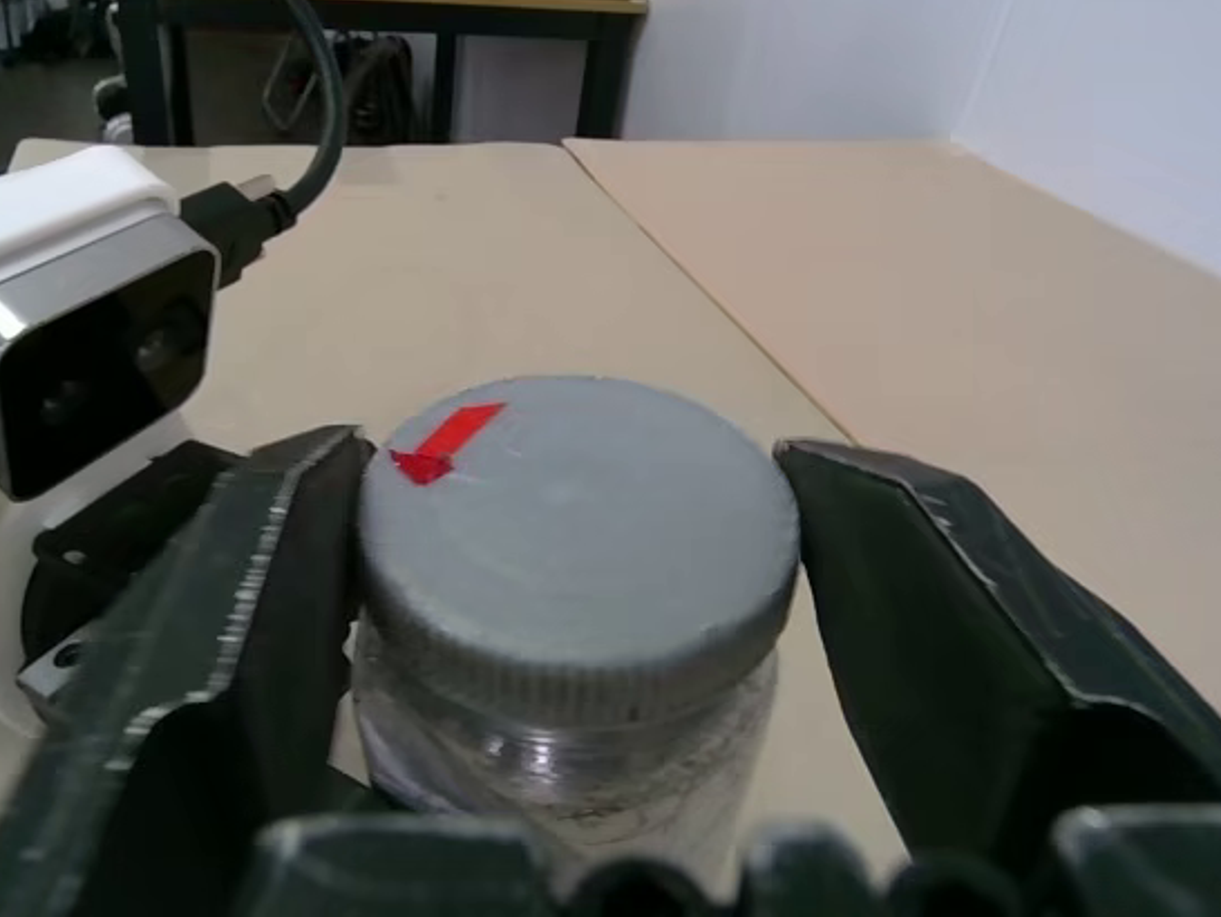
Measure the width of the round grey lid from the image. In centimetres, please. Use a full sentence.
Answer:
To grasp the round grey lid, the gripper must open about 4.3 cm.
